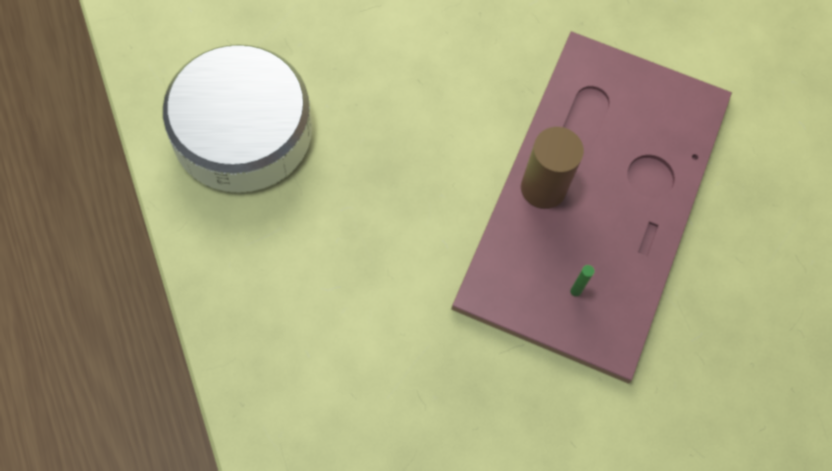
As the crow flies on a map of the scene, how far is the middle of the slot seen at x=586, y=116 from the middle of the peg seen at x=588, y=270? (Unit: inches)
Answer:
4.5 inches
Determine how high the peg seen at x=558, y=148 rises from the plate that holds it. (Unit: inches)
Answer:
2.0 inches
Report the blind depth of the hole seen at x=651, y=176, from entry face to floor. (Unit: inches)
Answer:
0.2 inches
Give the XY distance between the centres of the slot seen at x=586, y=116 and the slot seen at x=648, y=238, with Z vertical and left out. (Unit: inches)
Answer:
3.4 inches
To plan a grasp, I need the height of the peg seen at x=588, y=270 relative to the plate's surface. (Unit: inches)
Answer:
1.4 inches
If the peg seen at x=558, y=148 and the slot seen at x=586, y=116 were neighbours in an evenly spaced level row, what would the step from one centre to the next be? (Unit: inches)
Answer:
2.2 inches
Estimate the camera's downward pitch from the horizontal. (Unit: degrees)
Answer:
68 deg
